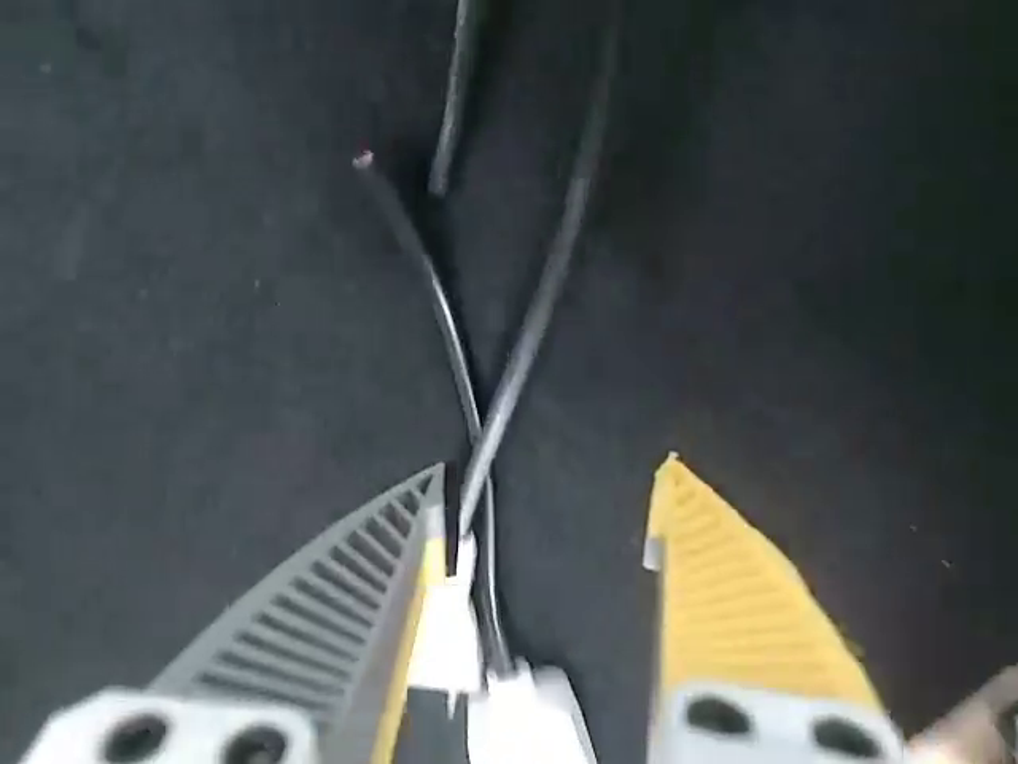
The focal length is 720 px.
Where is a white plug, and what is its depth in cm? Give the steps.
Position in the image: (525, 718)
Endpoints: (468, 712), (579, 712)
Apparent size = 579 − 468 = 111 px
Real size ≈ 3.0 cm
Depth = focal length × real size ÷ apparent size = 720 × 3.0 ÷ 111 = 19.5 cm
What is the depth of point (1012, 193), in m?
0.146
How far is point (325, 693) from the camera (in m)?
0.080
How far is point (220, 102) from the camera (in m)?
0.140
